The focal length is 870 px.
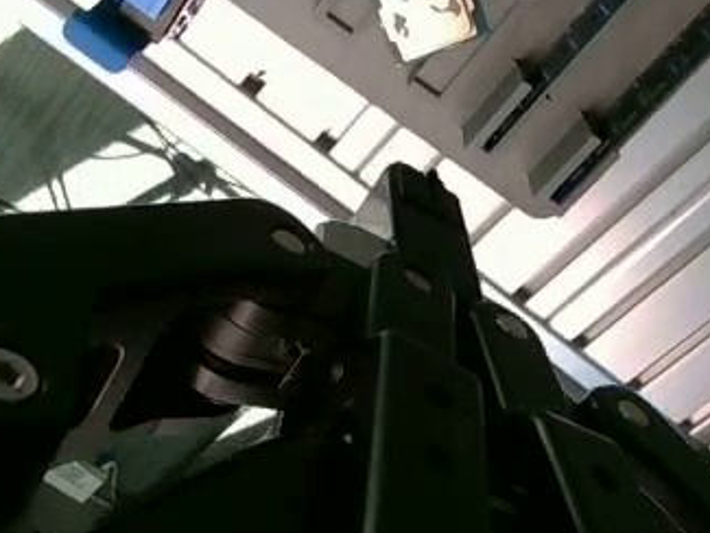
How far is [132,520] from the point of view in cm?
7.2

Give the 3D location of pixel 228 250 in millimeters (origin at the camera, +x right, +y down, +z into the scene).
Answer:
(-16, -2, 107)

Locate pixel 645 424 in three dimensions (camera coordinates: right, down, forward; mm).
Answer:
(41, 23, 123)

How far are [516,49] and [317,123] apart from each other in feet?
0.293

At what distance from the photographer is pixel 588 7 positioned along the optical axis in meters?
0.332

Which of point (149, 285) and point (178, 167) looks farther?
point (178, 167)

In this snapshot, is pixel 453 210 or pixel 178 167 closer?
pixel 453 210

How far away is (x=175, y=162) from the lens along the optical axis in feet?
4.326

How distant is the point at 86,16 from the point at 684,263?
304mm

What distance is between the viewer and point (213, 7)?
352 millimetres

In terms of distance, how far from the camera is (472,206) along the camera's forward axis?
39.3 cm

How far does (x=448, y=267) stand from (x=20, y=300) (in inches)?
2.75

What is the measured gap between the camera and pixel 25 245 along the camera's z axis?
91 mm

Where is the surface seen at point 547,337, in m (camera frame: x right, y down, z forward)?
(0.094, 0.035, 0.427)

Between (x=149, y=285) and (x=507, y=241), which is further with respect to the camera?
(x=507, y=241)

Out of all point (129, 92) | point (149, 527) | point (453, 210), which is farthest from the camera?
point (129, 92)

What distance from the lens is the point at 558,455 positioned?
95 millimetres

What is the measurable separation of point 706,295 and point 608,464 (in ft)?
1.119

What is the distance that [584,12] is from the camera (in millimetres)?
336

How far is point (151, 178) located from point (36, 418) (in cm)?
130.1

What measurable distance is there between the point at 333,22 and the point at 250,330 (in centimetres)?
24.4

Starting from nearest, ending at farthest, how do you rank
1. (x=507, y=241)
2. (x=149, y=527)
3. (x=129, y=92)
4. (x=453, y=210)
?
(x=149, y=527) → (x=453, y=210) → (x=129, y=92) → (x=507, y=241)

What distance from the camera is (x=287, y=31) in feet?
1.140
